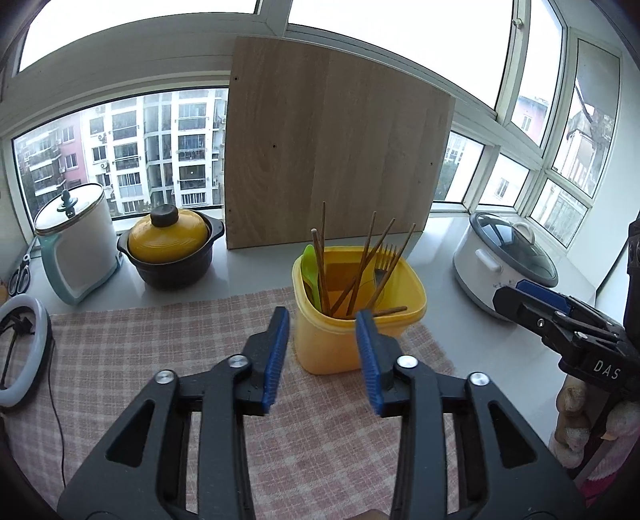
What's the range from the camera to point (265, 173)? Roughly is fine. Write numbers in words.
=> forty-two centimetres
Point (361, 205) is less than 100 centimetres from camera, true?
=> yes
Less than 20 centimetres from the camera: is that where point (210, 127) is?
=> no
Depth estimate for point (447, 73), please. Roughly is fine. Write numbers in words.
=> fifty-three centimetres
